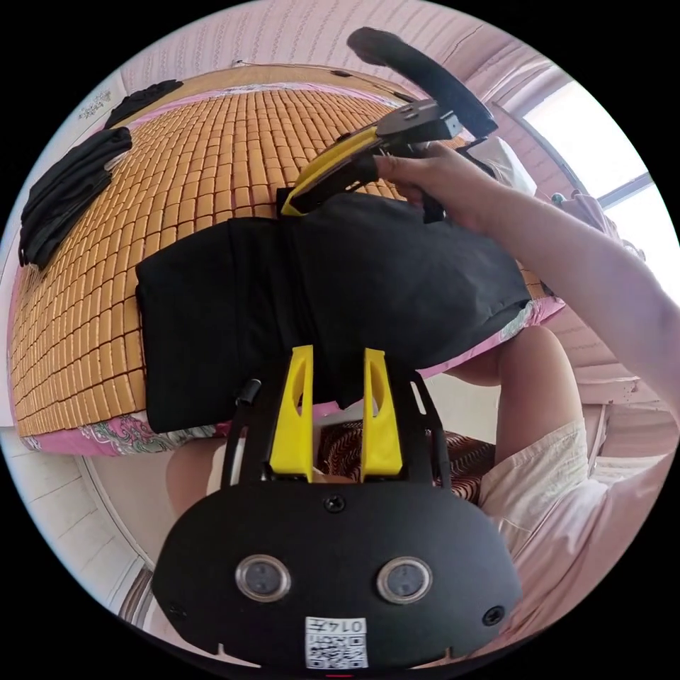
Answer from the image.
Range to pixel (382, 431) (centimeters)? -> The camera is 7.2 centimeters from pixel (382, 431).
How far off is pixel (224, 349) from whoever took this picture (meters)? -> 0.156 meters or so.
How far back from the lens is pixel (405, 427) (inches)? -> Somewhere near 2.9 inches.
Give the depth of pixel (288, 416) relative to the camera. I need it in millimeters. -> I'd say 77 millimeters.
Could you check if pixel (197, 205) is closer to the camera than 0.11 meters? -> no
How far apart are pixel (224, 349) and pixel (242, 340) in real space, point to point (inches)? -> It's about 0.7 inches.
